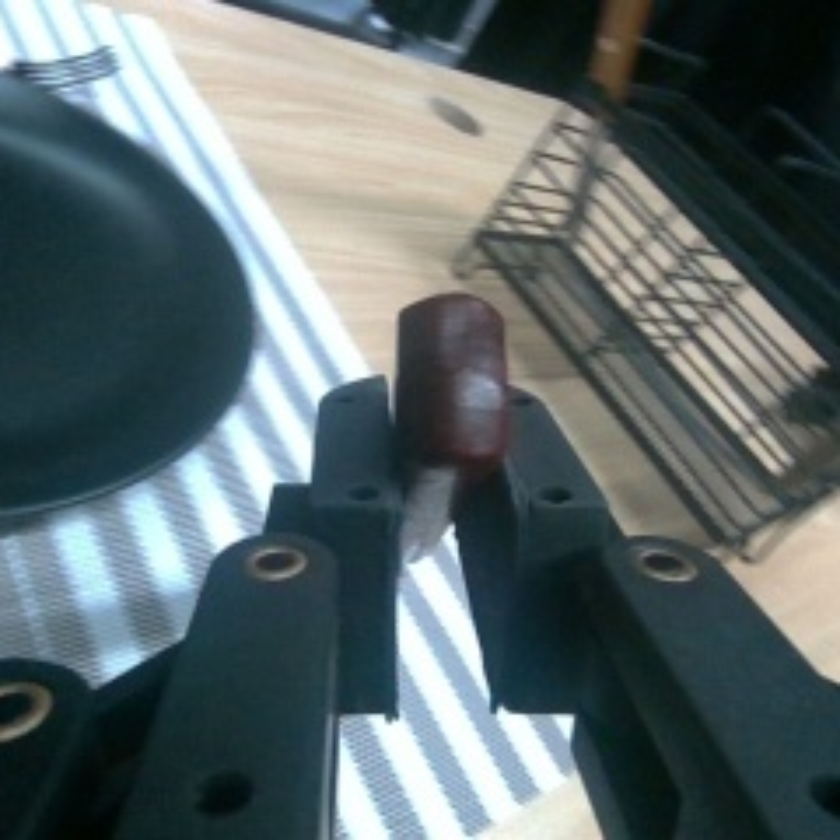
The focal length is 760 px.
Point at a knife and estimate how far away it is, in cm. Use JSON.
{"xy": [449, 358], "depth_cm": 8.4}
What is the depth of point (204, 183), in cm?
36.7
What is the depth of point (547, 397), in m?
0.386
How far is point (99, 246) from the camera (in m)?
0.285
